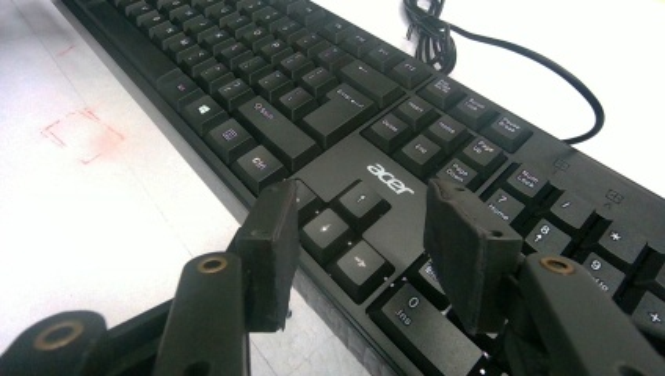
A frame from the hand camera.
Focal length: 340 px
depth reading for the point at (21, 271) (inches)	6
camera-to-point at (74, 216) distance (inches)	6
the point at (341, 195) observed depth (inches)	6
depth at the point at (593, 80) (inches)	9
